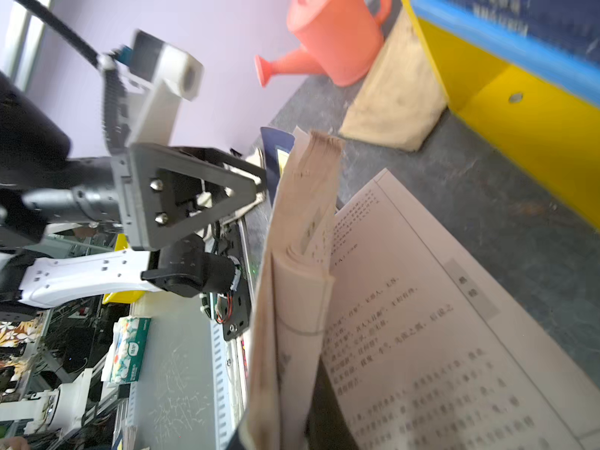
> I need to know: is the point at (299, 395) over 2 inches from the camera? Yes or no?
yes
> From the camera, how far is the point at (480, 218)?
24.1 centimeters
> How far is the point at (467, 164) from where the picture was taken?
26.1 centimeters
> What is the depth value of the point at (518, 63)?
13.0 centimeters
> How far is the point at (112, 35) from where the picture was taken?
41.6 centimeters
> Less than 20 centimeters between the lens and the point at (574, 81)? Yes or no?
yes
